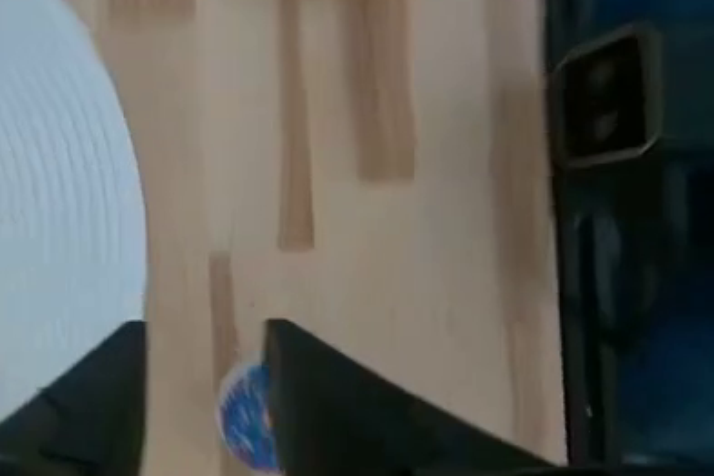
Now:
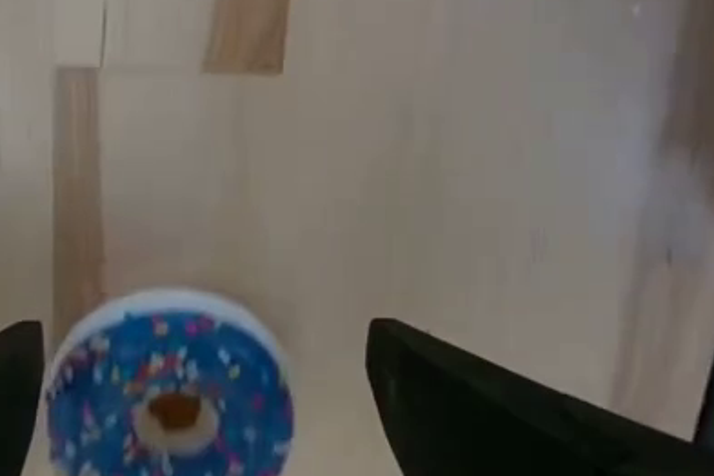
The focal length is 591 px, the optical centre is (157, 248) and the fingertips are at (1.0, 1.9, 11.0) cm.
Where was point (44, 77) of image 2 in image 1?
[205, 257]
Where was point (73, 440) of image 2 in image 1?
[236, 427]
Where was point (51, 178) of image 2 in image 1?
[210, 302]
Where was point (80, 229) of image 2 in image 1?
[225, 327]
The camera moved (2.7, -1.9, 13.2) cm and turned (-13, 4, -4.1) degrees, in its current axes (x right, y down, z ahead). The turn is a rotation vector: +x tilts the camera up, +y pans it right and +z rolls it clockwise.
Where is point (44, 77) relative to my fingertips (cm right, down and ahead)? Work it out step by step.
Same point in image 1: (205, 257)
Lens distortion: small
Without the rotation = (205, 257) rotated by (13, -4, 4.1) degrees = (168, 123)
Disparity in x = 168 - 44 = 124 px
Pixels from centre = 168 - 157 = 11 px
Depth = (focal length * move right - pixels from centre * move ahead) / disparity = (591 * 2.7 - 11 * 13.2) / 124 = (1595.7 - 145.2) / 124 = 1450.5 / 124 = 11.7 cm
Right of the camera = (x - centre x) * depth / focal length = (44 - 157) * 11.7 / 591 = -2.2 cm
Down from the camera = (y - centre y) * depth / focal length = (77 - 248) * 11.7 / 591 = -3.4 cm
From the fingertips = (right, down, depth) - fingertips = (-2.2, -3.4, 11.7) - (1.0, 1.9, 11.0) = (-3.2, -5.3, 0.7) cm
Between the fingers? no
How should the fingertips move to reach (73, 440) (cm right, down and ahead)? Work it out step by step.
Same point in image 1: (236, 427)
Lens distortion: small
Without the rotation = (236, 427) rotated by (13, -4, 4.1) degrees = (184, 291)
Disparity in y = 291 - 440 = -149 px
Pixels from centre = 291 - 248 = 43 px
Depth = (focal length * move down - pixels from centre * move ahead) / disparity = (591 * (-1.9) - 43 * 13.2) / (-149) = (-1122.9 - 567.6) / (-149) = -1690.5 / (-149) = 11.3 cm
Right of the camera = (x - centre x) * depth / focal length = (73 - 157) * 11.3 / 591 = -1.6 cm
Down from the camera = (y - centre y) * depth / focal length = (440 - 248) * 11.3 / 591 = 3.7 cm
From the fingertips = (right, down, depth) - fingertips = (-1.6, 3.7, 11.3) - (1.0, 1.9, 11.0) = (-2.6, 1.8, 0.3) cm
Between the fingers? maybe
